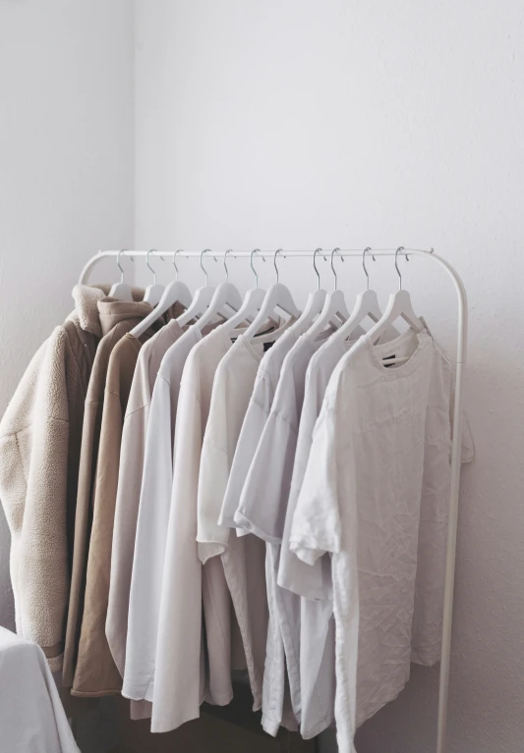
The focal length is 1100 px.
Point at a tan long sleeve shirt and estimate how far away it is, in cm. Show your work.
Location: (89, 455)
Opposite edges: (63, 681), (116, 301)
Span in pixels = sqrt((116 - 63)^2 + (681 - 301)^2) = 384 px
Actual span ≈ 70.8 cm
Distance = focal length * actual span / span in pixels = 1100 * 70.8 / 384 = 202.8 cm
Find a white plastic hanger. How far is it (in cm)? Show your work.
Location: (363, 310)
Opposite edges: (356, 339), (371, 249)
Span in pixels = sqrt((371 - 356)^2 + (339 - 249)^2) = 91 px
Actual span ≈ 15.9 cm
Distance = focal length * actual span / span in pixels = 1100 * 15.9 / 91 = 192.2 cm
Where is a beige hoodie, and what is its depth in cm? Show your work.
Location: (103, 520)
Opposite edges: (88, 694), (127, 335)
Span in pixels = sqrt((127 - 88)^2 + (694 - 335)^2) = 361 px
Actual span ≈ 65.7 cm
Distance = focal length * actual span / span in pixels = 1100 * 65.7 / 361 = 200.2 cm
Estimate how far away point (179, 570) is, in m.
1.88
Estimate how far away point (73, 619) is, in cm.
201.4
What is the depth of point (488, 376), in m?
2.14
